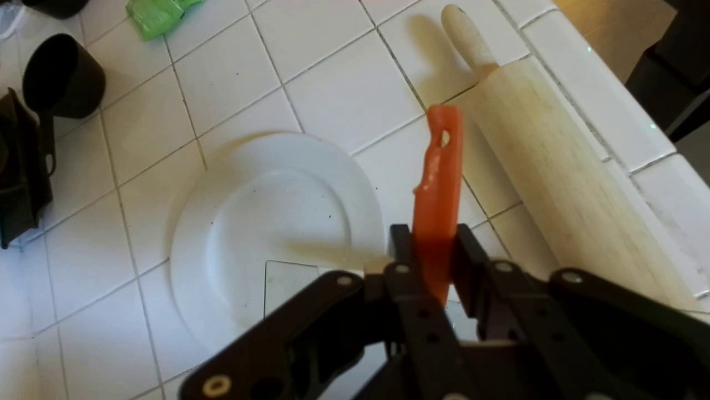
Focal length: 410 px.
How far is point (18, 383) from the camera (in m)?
0.414
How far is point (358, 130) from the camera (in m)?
0.386
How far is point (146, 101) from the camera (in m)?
0.485
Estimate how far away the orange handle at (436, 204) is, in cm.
15.8
